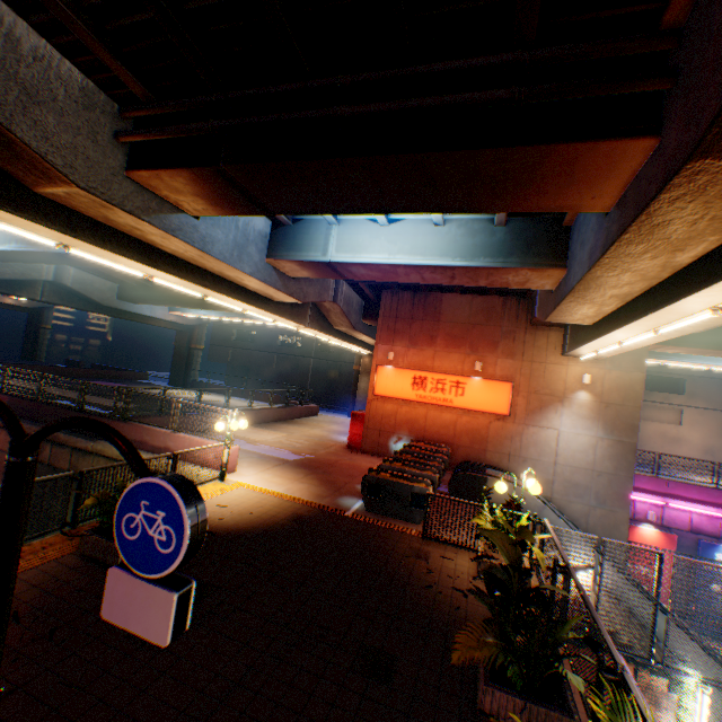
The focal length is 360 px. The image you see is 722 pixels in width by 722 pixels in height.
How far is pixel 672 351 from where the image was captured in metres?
19.5

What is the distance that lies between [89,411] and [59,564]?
10.3 m

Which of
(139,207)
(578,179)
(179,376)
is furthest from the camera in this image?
(179,376)

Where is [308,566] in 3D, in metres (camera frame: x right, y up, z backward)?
(-1.06, -4.17, -7.31)

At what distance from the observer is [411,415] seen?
730 inches

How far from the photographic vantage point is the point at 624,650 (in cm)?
803

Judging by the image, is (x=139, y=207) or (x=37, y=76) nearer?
(x=37, y=76)

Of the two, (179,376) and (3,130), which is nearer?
(3,130)

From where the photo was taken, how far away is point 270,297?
1565cm

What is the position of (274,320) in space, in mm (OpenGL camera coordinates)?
(-4344, 2016, -18172)

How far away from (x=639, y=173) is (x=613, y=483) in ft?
48.3

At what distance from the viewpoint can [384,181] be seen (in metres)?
6.79

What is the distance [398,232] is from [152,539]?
11018 mm

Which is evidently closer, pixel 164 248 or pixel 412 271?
pixel 164 248

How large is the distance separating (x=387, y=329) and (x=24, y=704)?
56.2 ft

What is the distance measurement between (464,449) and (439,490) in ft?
13.6

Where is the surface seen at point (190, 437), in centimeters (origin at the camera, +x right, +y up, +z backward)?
(-618, -275, -1305)

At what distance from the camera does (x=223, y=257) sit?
1097cm

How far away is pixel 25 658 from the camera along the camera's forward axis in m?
4.39

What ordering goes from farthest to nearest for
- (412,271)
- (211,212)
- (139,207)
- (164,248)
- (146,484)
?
1. (412,271)
2. (164,248)
3. (211,212)
4. (139,207)
5. (146,484)

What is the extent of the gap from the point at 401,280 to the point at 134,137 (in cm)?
860

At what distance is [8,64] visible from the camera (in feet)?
19.1

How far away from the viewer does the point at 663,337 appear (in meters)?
10.0
